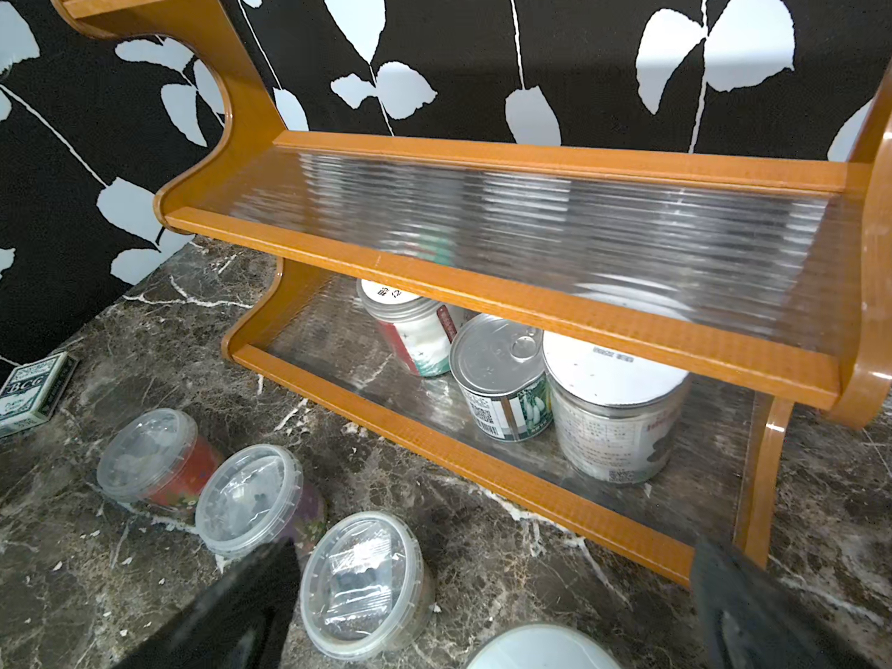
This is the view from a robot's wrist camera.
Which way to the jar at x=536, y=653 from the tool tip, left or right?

right

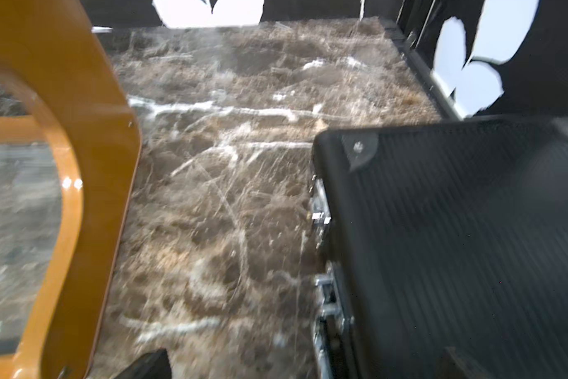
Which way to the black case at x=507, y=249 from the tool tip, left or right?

right

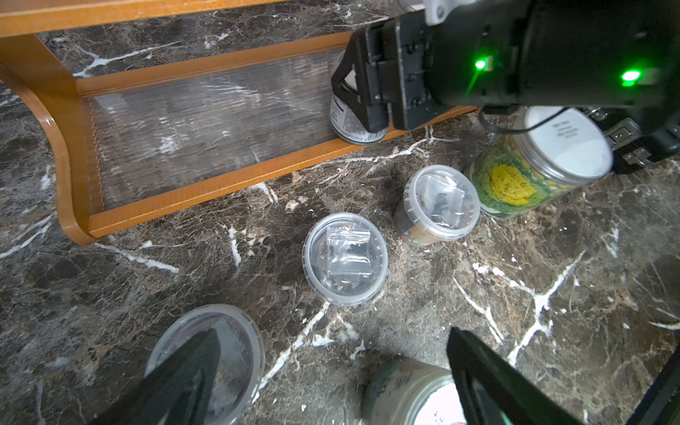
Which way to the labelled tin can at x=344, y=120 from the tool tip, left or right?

right

